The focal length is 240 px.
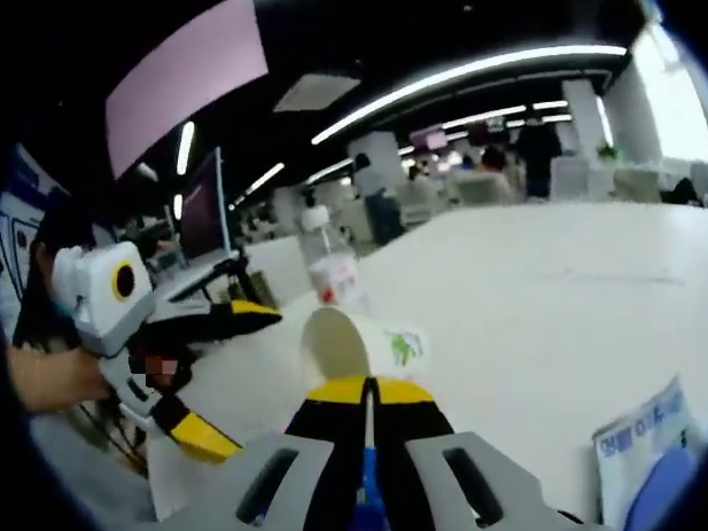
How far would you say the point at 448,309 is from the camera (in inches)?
12.45

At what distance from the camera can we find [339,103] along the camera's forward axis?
149.54 inches

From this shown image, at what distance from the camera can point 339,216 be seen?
4.424 metres

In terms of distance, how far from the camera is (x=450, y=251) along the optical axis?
20.69 inches

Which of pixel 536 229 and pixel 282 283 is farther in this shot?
pixel 282 283

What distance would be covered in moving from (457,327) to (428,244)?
391 millimetres

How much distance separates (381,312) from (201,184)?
53.2cm

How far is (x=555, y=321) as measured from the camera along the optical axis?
200 millimetres

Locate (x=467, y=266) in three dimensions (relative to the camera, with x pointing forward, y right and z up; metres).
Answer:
(0.422, 0.213, -0.002)

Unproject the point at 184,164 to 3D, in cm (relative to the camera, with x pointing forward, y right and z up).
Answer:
(303.9, -282.4, 166.7)

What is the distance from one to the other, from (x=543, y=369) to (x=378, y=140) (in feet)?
19.432

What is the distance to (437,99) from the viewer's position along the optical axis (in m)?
3.919

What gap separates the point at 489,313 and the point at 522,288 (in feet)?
0.259

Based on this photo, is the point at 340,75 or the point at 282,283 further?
the point at 340,75

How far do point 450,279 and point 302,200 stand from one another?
557.3 cm

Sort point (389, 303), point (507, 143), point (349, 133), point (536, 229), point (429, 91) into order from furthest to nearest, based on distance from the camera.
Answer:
point (349, 133) → point (429, 91) → point (507, 143) → point (536, 229) → point (389, 303)

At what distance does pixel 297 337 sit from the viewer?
0.374 meters

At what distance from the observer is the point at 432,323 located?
0.298m

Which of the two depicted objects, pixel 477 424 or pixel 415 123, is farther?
pixel 415 123

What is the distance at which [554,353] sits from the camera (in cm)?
16.4

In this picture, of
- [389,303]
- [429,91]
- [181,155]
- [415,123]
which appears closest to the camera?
[389,303]

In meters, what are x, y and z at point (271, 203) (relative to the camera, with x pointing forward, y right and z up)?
(5.301, -1.926, 1.438)

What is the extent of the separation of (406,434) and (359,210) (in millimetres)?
4177
